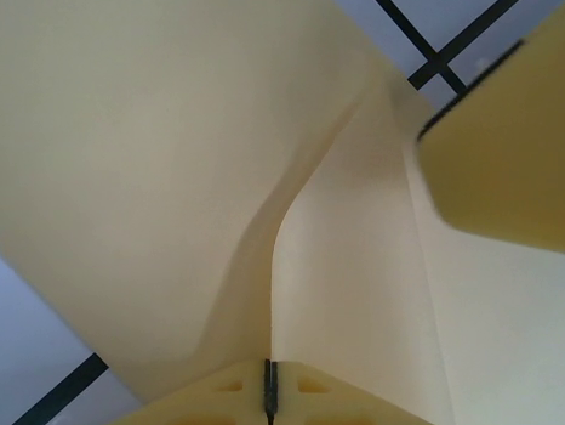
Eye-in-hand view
Input: Taking depth into account, what's the distance between pixel 360,61 and pixel 73,153? A rough figure will do. Reply in plain English.
Output: Best guess: 7 centimeters.
Input: Taking depth into account, what's the distance between pixel 239,343 and pixel 514,157? A rough figure will do. Reply in plain English.
Output: Best guess: 6 centimeters.
Input: Taking depth into account, what's the distance between pixel 456,115 and pixel 267,407? A rough figure will do. Reply in plain English.
Output: Best guess: 5 centimeters.
